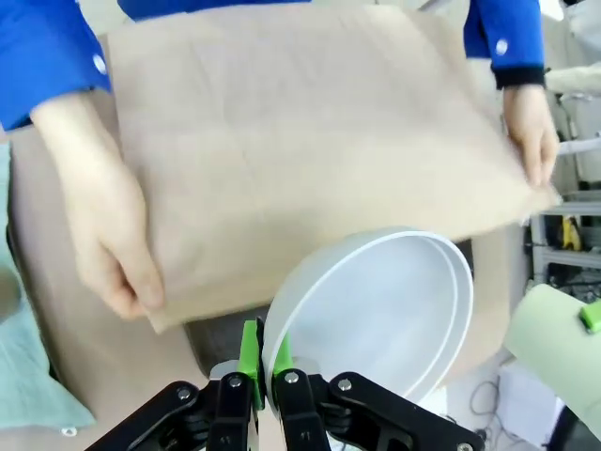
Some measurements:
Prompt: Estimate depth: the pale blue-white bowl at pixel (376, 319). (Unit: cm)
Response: It's about 17.2 cm away.

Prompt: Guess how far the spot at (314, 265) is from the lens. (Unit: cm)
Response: Roughly 12.7 cm.

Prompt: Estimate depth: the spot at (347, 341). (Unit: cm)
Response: Looks like 17.2 cm.

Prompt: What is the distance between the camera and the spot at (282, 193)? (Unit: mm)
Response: That's 342 mm.

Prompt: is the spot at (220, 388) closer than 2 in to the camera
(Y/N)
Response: N

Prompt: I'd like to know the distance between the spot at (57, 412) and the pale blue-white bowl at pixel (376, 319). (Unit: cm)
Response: Around 39.9 cm, point to point.

